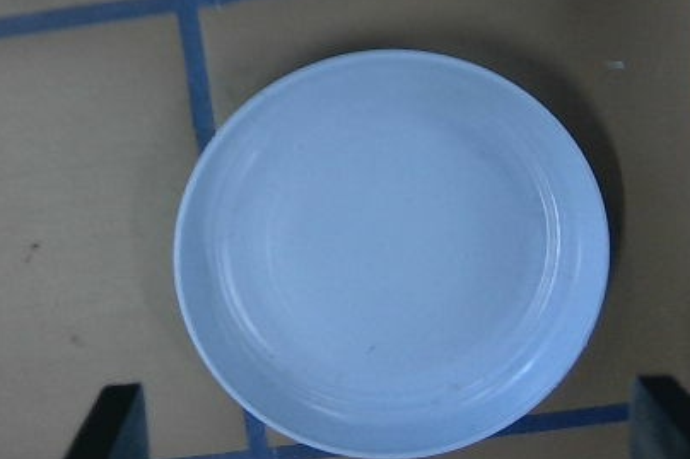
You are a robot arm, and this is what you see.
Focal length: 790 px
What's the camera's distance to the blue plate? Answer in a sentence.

In camera coordinates, the blue plate has a depth of 0.390 m.

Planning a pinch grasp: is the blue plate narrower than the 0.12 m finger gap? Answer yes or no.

no

